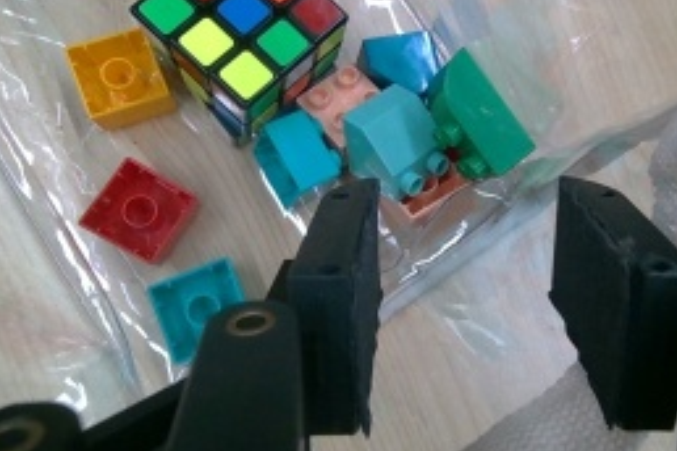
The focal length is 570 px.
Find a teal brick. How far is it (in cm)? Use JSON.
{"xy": [392, 137], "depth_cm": 23.0}
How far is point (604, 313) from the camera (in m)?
0.08
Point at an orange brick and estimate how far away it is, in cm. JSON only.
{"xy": [119, 74], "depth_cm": 23.5}
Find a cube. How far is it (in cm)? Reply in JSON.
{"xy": [240, 9], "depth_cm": 20.9}
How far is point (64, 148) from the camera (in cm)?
24.0
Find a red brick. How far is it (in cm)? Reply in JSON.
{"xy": [137, 211], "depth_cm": 22.6}
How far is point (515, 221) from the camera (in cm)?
28.0
